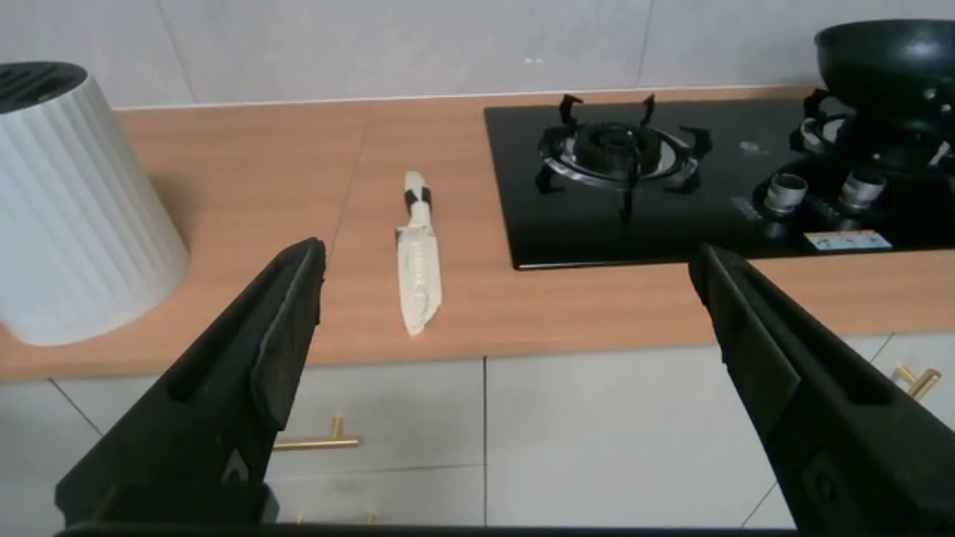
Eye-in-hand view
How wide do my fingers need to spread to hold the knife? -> around 1.5 inches
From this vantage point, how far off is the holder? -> around 14.9 inches
